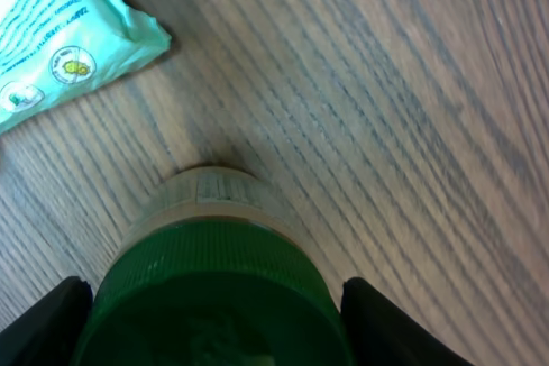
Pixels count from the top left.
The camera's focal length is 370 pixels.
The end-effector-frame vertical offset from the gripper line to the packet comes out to 60 mm up.
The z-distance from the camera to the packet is 114 mm.
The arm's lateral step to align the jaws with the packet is 71 mm to the left.
